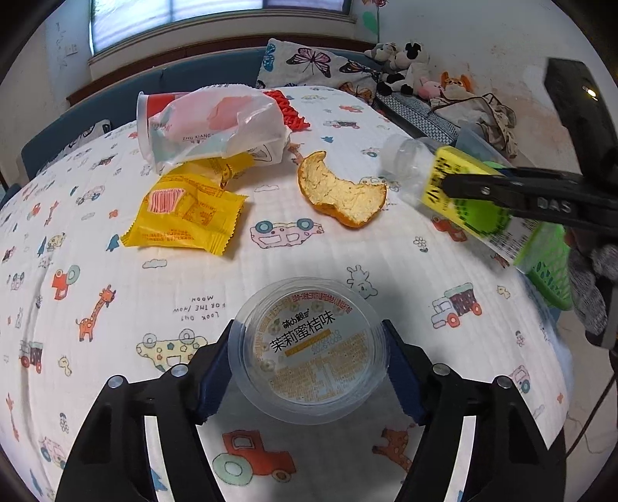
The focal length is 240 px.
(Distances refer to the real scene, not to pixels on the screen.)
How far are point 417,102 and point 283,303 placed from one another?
120.4 centimetres

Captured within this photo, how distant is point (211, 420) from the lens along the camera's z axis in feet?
0.33

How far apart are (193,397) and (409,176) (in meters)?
0.20

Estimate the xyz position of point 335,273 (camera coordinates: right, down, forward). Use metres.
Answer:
(0.018, 0.007, 0.160)

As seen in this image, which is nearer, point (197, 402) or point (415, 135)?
point (197, 402)

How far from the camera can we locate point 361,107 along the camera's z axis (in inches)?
14.09

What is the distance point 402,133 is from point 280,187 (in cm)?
23.9

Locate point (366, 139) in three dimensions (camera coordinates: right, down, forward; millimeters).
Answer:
(78, -164, 280)

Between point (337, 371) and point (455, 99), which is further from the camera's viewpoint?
point (455, 99)

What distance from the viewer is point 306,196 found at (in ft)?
0.59

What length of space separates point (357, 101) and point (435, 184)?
0.33 m

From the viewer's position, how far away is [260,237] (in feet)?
0.56

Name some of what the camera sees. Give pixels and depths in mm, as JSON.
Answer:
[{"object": "plastic cup", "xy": [308, 349], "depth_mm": 101}]

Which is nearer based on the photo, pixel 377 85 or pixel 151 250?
pixel 151 250

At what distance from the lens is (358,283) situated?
0.515ft

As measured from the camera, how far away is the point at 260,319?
10.6cm

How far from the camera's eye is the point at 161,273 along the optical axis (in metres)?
0.15

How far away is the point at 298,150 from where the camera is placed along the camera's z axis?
0.25 m
